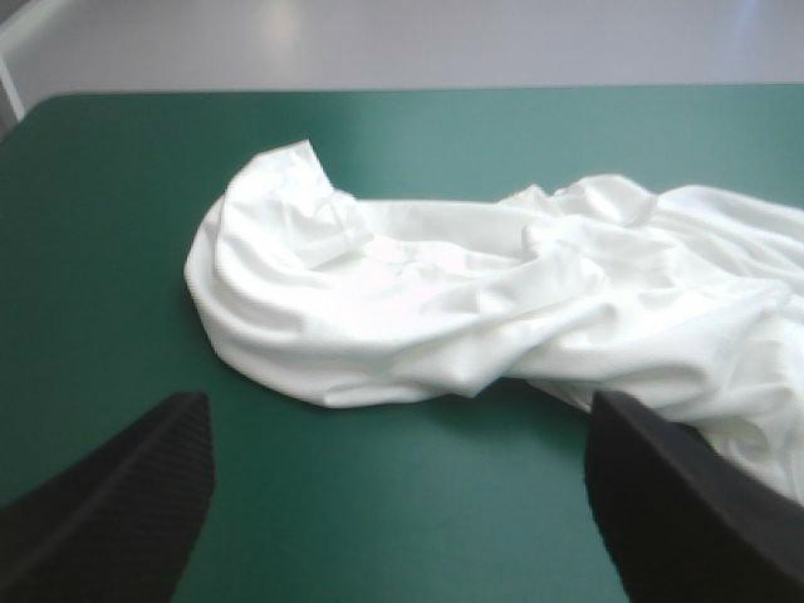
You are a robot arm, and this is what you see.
how far is the cloth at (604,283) off the gripper centerline, left or right in centimeters? Digits only. Positive means right.
11.3
Does the TCP fall short of the cloth after 40 cm along its heading? Write 1 for yes and 0 for no.
0
